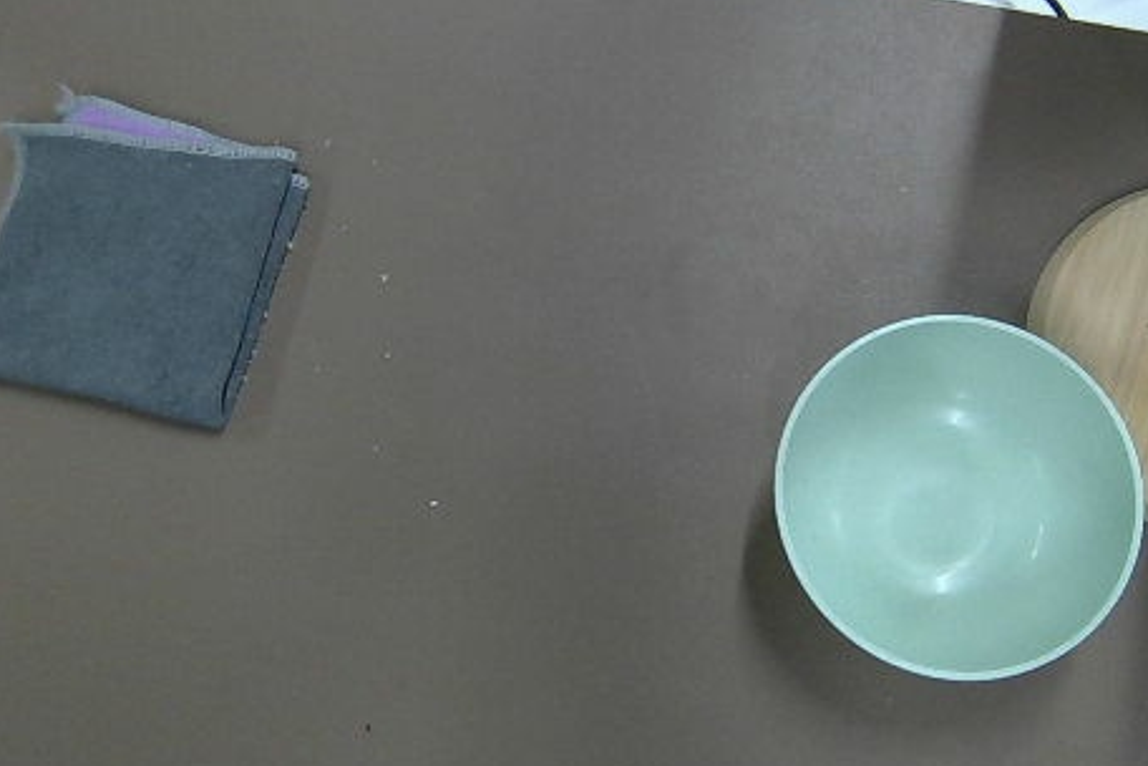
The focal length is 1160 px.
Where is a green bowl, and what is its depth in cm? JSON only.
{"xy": [957, 472], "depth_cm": 46.9}
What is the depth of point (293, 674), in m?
0.471
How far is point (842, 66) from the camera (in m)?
0.525
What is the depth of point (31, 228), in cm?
50.7
